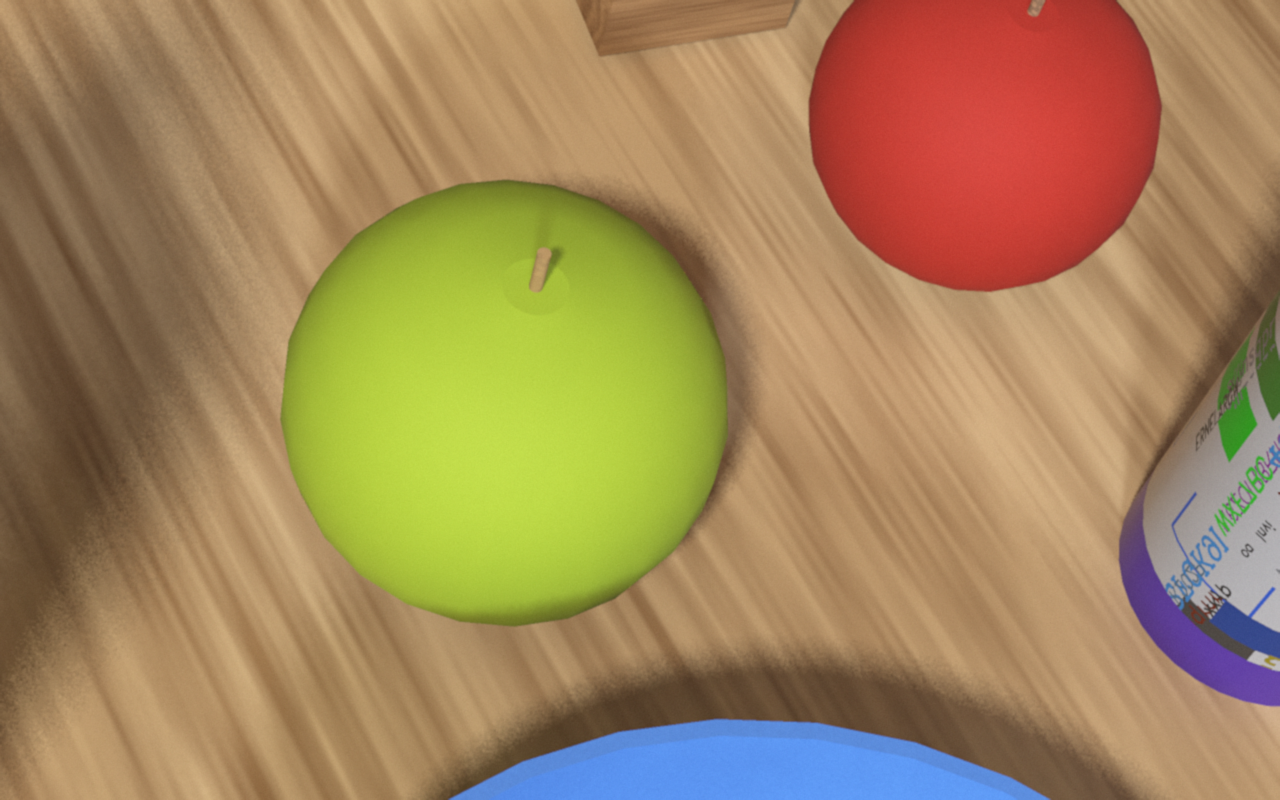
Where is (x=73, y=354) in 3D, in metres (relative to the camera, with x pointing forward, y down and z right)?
(0.502, -0.009, -0.115)

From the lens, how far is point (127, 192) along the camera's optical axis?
525 millimetres

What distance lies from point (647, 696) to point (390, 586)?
0.061 meters

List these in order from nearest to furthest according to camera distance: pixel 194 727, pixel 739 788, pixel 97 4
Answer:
pixel 739 788
pixel 194 727
pixel 97 4

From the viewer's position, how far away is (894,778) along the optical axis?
1.372 feet

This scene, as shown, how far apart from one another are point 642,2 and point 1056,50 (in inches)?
3.98

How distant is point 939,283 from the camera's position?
1.744ft

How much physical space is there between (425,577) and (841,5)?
0.212m

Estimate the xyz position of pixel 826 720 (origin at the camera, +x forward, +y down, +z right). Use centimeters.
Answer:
(48.9, 6.3, 3.7)

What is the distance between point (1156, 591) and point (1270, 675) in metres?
0.028

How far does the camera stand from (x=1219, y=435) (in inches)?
18.64

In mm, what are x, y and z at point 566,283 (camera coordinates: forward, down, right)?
(438, -21, -13)

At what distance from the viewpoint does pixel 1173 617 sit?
19.79 inches

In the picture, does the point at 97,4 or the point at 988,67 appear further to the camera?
the point at 97,4

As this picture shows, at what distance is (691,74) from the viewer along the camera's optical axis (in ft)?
1.873

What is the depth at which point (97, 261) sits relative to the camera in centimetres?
51.5

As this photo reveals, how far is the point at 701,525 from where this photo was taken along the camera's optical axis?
0.507 meters

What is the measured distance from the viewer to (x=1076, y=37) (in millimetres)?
505

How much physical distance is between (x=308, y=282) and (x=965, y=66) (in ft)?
0.471

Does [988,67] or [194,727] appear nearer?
[194,727]

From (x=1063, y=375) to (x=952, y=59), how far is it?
0.272 ft

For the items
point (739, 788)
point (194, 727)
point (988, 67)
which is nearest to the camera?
point (739, 788)
